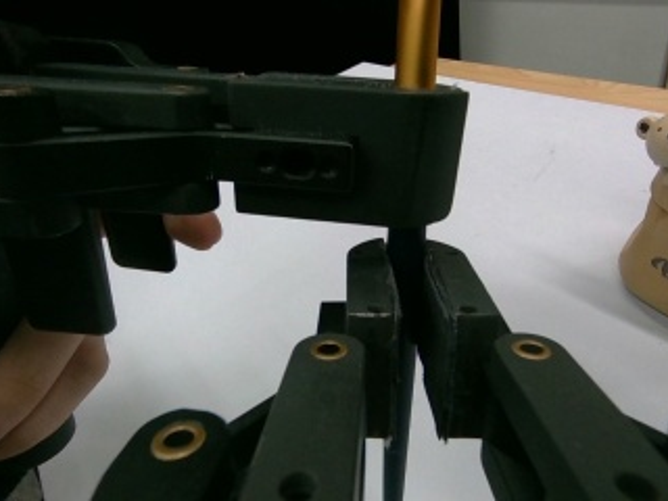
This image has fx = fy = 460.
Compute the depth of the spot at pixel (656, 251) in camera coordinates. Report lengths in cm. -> 20.5
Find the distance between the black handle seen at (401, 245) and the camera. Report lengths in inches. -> 3.6
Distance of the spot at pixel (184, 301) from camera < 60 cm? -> Yes.
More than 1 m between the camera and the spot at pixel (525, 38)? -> Yes.
